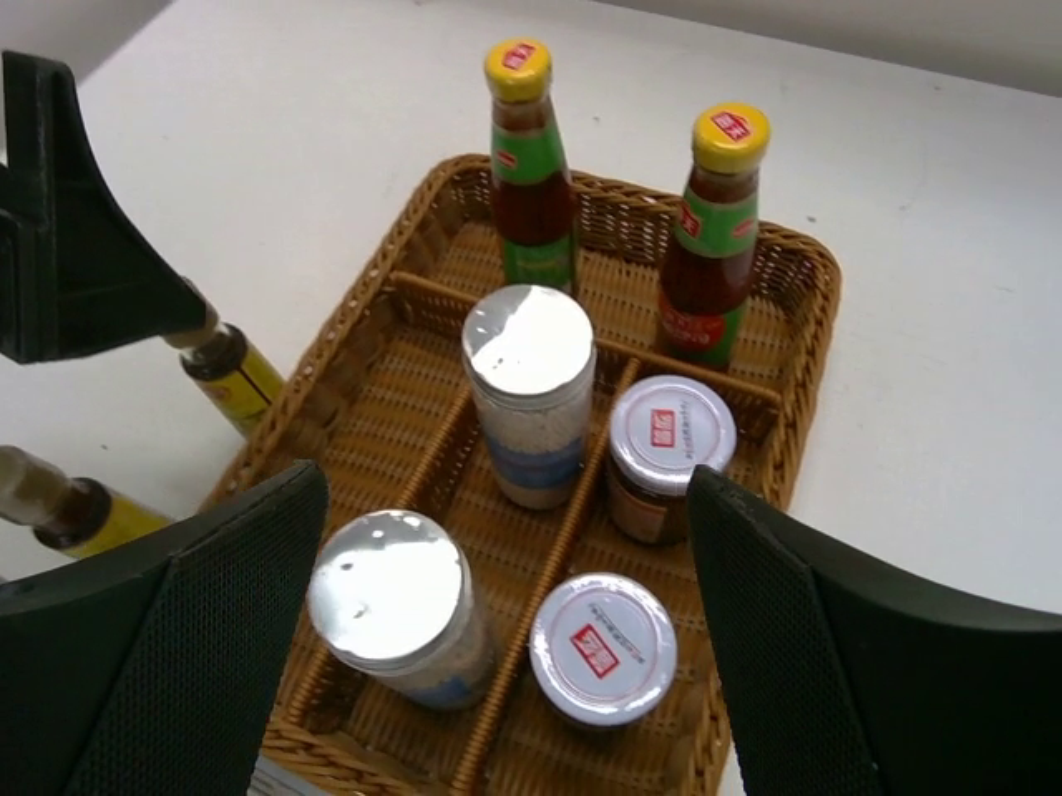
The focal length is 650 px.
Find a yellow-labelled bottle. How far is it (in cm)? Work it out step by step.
Position in the image: (78, 518)
Edges: (58, 549), (87, 480)
Apparent span = √((87 − 58)² + (549 − 480)²) = 75 px
Physical span ≈ 3.5 cm
Depth = focal length × physical span / apparent span = 650 × 3.5 / 75 = 30.3 cm
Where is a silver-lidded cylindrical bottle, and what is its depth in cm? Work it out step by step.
Position in the image: (395, 612)
Edges: (373, 677), (448, 536)
Apparent span = √((448 − 373)² + (677 − 536)²) = 160 px
Physical span ≈ 5.7 cm
Depth = focal length × physical span / apparent span = 650 × 5.7 / 160 = 23.2 cm
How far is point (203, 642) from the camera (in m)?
0.096
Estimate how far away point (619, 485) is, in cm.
33.8
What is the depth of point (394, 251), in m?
0.438
